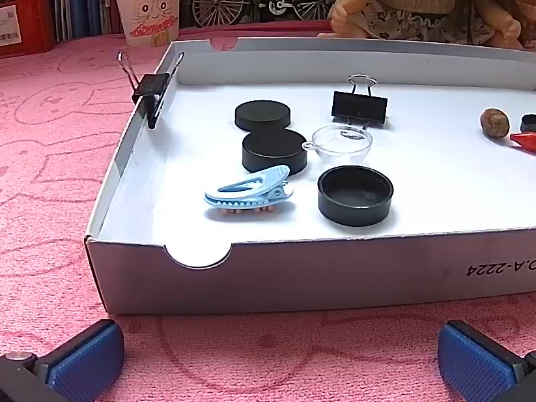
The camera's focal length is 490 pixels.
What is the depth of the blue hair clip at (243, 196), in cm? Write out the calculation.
Actual size: about 3.3 cm
Opposite edges: (212, 206), (285, 183)
Size in the image = sqrt((285 - 212)^2 + (206 - 183)^2) = 77 px
Depth = focal length * actual size / size in the image = 490 * 3.3 / 77 = 21.0 cm
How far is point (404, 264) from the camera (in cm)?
15.7
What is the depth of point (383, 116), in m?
0.285
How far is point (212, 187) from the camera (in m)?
0.215
